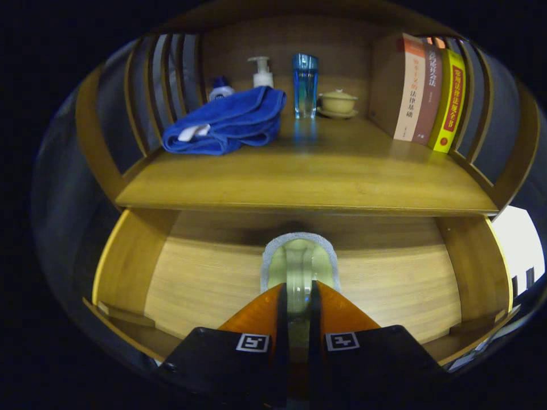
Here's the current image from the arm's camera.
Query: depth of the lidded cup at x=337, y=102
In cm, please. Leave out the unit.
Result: 32.9
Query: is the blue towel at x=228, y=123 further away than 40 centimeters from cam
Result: no
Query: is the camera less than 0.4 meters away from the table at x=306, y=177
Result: yes
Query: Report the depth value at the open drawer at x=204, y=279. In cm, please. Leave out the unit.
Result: 25.7
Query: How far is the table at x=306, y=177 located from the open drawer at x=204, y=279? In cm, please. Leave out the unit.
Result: 22.9
